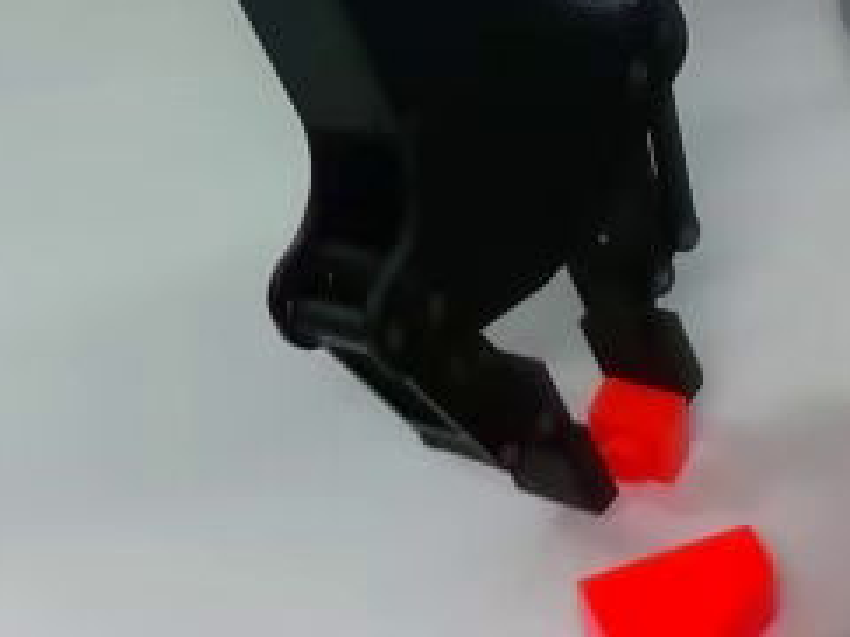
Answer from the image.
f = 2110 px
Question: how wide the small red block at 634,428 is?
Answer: Around 1.7 cm across.

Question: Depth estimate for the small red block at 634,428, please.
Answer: Maybe 38.5 cm.

